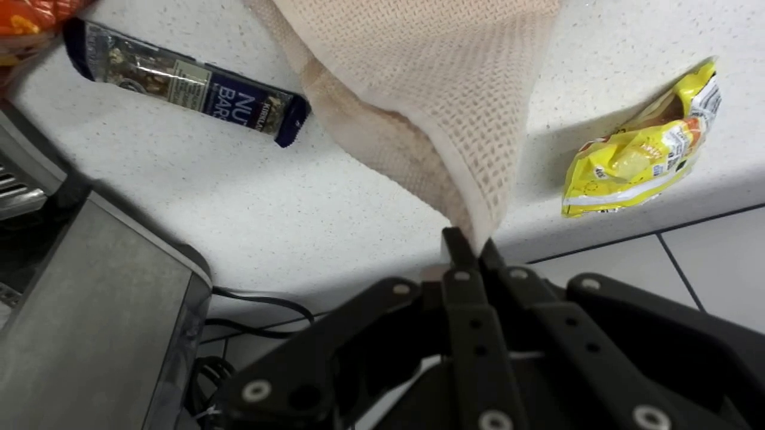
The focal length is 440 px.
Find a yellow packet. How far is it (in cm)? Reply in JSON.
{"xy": [646, 149], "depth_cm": 32.2}
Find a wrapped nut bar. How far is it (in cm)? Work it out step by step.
Pixel: (192, 86)
Opposite edges: (174, 104), (191, 58)
Size in pixels = √((191 - 174)² + (104 - 58)²) = 49 px
Physical size ≈ 3.5 cm
Depth = focal length · physical size / size in pixels = 440 · 3.5 / 49 = 31.4 cm
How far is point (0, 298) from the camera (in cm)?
33.5
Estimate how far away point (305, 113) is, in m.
0.339
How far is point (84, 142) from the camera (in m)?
0.358
